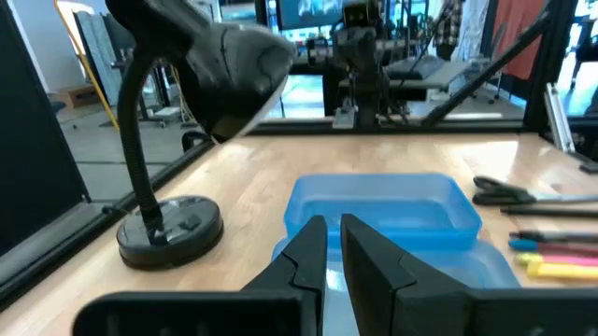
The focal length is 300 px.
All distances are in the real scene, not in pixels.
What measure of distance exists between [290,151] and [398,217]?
1.089 feet

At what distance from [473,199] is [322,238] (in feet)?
1.412

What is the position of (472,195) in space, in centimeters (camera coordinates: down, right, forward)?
(3.5, 25.7, 45.4)

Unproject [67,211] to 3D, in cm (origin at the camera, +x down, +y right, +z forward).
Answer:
(30.3, -180.6, 230.9)

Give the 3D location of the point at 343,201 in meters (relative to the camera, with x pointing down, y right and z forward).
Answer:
(0.044, 0.064, 0.465)

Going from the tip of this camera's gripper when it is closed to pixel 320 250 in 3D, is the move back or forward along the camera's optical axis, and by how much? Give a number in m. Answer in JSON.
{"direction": "back", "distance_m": 0.033}

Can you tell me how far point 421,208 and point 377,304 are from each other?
1.291 feet

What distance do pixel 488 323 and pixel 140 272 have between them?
0.403 metres

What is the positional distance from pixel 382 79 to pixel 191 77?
523mm

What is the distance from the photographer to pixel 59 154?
2256 millimetres

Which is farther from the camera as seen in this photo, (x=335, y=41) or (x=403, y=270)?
(x=335, y=41)

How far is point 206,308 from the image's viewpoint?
35mm

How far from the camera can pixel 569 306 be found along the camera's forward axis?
0.116 ft

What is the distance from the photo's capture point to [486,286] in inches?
11.74

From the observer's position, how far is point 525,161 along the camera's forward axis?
540mm

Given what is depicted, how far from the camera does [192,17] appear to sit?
0.950 feet

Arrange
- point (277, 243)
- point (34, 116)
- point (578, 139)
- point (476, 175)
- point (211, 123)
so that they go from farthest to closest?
point (34, 116), point (578, 139), point (476, 175), point (277, 243), point (211, 123)

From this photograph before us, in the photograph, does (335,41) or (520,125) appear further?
(520,125)

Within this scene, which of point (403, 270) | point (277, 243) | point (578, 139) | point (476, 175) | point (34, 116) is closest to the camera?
point (403, 270)

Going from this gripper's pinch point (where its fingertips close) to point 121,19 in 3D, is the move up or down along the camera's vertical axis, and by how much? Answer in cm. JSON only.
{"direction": "up", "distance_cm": 15.6}

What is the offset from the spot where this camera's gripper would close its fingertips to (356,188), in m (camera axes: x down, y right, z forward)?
(0.005, 0.072, 0.348)

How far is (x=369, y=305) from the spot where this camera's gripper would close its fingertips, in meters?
0.038

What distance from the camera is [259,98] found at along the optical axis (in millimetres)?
289

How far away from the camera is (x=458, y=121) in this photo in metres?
0.728

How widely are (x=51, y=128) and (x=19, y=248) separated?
0.861m

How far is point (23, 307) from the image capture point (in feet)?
1.066

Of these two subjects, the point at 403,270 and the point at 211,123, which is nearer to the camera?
the point at 403,270
